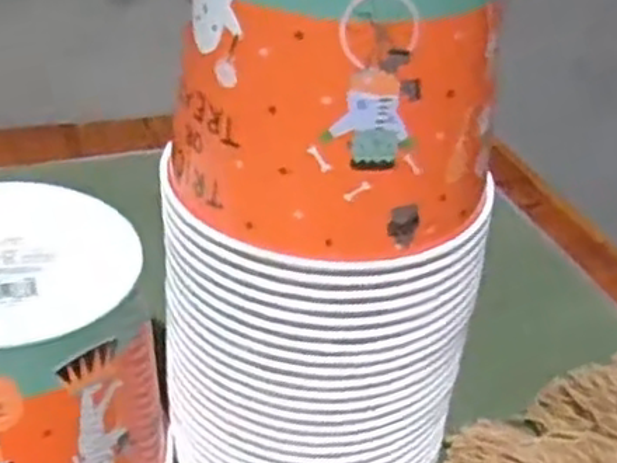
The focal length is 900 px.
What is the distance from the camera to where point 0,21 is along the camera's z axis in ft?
2.650

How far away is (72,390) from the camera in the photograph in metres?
0.404

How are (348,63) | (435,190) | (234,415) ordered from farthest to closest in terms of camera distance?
(234,415), (435,190), (348,63)

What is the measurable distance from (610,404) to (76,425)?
0.306m

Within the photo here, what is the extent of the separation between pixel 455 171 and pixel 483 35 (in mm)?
60

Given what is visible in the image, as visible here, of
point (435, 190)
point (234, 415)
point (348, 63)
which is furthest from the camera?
point (234, 415)

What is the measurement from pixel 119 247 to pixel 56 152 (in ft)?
1.399

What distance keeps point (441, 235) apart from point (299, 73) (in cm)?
10.4

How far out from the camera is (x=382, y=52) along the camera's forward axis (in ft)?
1.153

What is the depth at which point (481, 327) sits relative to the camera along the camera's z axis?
77.1 centimetres

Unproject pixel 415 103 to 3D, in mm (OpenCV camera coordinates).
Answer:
(43, -52, 365)

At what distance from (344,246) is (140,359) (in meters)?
0.132

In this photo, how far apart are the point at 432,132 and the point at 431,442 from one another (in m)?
0.208

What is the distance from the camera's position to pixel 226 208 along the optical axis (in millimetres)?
396

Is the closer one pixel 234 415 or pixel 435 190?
pixel 435 190

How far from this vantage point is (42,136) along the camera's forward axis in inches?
33.26

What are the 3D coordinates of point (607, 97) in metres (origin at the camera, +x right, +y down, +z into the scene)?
(0.384, -0.171, 1.152)

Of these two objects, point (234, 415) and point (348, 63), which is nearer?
point (348, 63)

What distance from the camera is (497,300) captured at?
769 mm

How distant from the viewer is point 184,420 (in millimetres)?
513

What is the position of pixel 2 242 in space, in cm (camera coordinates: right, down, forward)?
(-15.3, 0.5, 45.2)

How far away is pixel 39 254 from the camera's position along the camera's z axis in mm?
446
